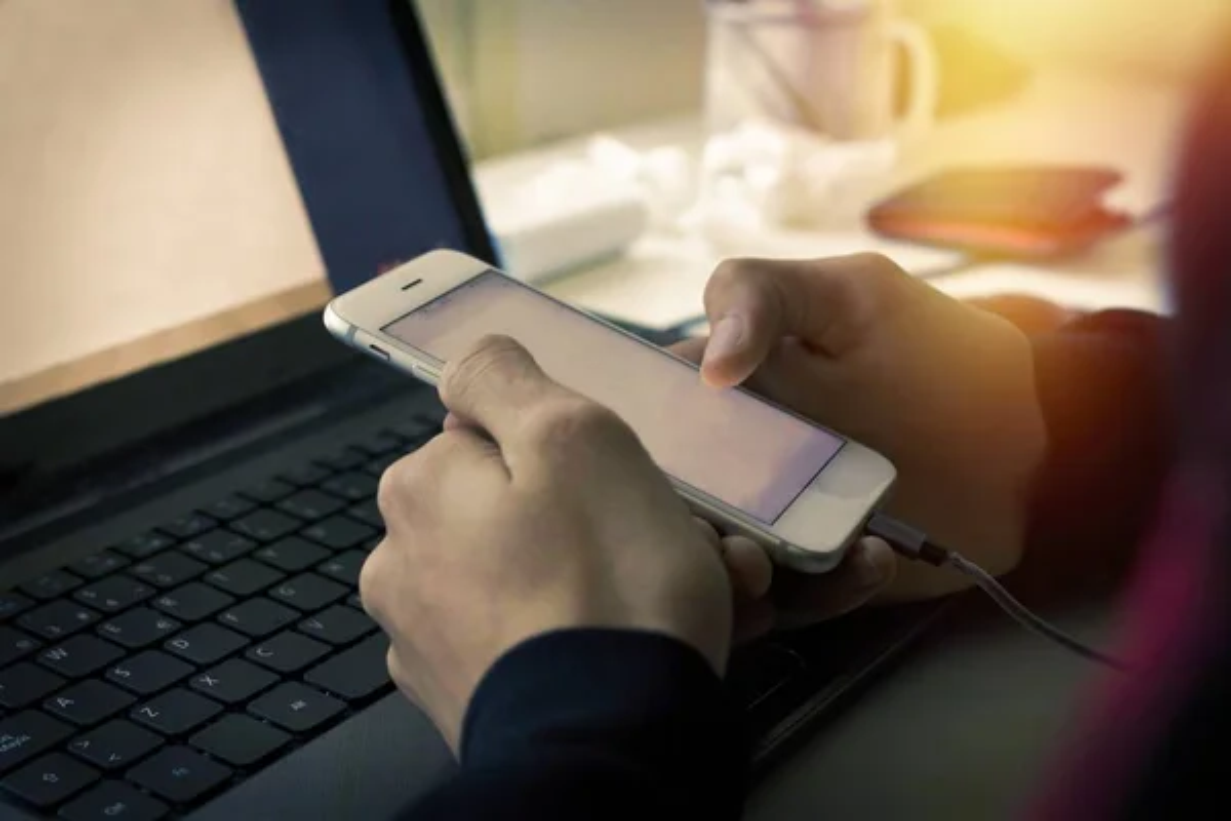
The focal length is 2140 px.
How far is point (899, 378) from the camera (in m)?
0.520
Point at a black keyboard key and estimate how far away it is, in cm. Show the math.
Pixel: (179, 774)
Opposite edges: (128, 774), (228, 776)
Apparent size = √((228 − 128)² + (776 − 774)²) = 100 px
Real size ≈ 2.0 cm
Depth = focal length × real size / apparent size = 2140 × 2.0 / 100 = 42.8 cm
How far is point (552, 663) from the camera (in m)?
0.377
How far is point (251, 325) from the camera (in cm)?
60.9
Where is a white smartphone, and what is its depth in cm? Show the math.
Pixel: (645, 391)
Opposite edges: (374, 280), (870, 514)
Apparent size = √((870 − 374)² + (514 − 280)²) = 548 px
Real size ≈ 12.2 cm
Depth = focal length × real size / apparent size = 2140 × 12.2 / 548 = 47.6 cm
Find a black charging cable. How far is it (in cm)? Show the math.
Pixel: (983, 579)
Opposite edges: (872, 518), (1125, 670)
Apparent size = √((1125 − 872)² + (670 − 518)²) = 295 px
Real size ≈ 6.3 cm
Depth = focal length × real size / apparent size = 2140 × 6.3 / 295 = 45.7 cm
